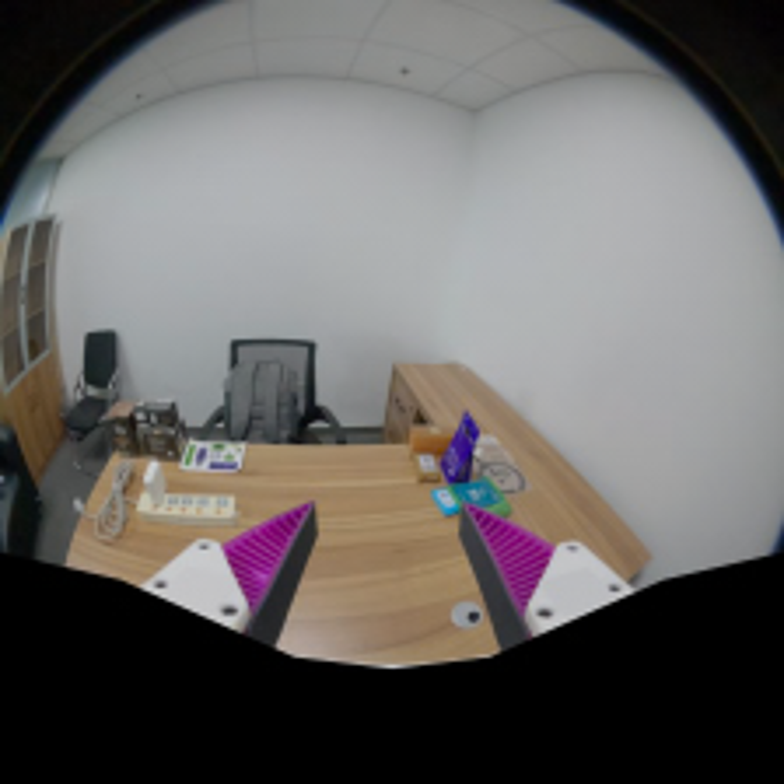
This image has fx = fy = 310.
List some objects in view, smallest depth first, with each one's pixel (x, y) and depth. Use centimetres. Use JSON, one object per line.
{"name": "white charger", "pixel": [155, 477], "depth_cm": 50.6}
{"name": "white power strip", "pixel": [187, 509], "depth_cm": 53.2}
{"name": "black box", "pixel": [162, 411], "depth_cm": 63.3}
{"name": "white and green booklet", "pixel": [201, 456], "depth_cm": 74.1}
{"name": "purple box", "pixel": [456, 463], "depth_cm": 82.5}
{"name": "small cardboard box", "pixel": [425, 463], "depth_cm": 85.7}
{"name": "gray backpack", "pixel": [260, 400], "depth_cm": 118.2}
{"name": "black office chair", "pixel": [299, 355], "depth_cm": 136.0}
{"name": "wooden cabinet", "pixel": [404, 411], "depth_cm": 148.5}

